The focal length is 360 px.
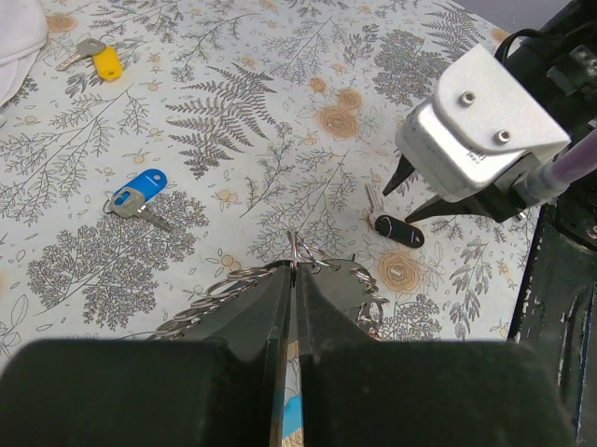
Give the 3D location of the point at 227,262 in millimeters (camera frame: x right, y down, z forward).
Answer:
(-57, 26, 282)

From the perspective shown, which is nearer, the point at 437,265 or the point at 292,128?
the point at 437,265

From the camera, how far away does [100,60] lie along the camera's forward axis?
34.2 cm

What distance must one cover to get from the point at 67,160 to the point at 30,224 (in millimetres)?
61

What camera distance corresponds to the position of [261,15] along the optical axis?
17.32 inches

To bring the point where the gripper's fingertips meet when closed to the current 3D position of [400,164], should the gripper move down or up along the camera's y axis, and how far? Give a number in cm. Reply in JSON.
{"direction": "up", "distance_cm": 6.5}

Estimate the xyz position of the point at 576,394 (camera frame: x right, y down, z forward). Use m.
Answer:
(0.225, 0.135, 0.292)

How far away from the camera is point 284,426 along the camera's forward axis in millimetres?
234

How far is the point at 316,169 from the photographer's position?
34.5 cm

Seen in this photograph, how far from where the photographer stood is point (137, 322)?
24.7 cm

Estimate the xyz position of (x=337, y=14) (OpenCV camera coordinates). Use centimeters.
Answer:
(4.8, -28.4, 47.6)

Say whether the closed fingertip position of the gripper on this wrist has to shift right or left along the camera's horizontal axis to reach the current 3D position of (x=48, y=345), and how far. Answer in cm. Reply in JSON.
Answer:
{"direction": "left", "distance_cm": 2.0}

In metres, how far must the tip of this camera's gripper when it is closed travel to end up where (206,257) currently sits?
0.148

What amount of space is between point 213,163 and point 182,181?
3.2cm

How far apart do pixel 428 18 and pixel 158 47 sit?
0.387 metres

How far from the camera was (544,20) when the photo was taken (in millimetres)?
575

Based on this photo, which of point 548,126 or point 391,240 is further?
point 391,240

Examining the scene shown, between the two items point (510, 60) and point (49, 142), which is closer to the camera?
point (510, 60)

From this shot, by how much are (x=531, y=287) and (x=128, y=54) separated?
452mm

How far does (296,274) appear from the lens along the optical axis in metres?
0.144

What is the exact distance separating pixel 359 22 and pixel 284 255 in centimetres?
36.1

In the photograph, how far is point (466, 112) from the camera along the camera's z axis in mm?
134

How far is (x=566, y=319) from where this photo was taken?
1.066 feet

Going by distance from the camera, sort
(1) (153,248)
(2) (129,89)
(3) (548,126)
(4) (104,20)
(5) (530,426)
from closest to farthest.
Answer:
(5) (530,426) < (3) (548,126) < (1) (153,248) < (2) (129,89) < (4) (104,20)

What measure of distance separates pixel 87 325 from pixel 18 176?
5.30 inches

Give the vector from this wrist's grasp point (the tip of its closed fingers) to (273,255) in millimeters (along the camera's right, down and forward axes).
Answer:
(-18, 3, 144)

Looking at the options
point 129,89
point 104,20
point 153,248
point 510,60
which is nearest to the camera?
point 510,60
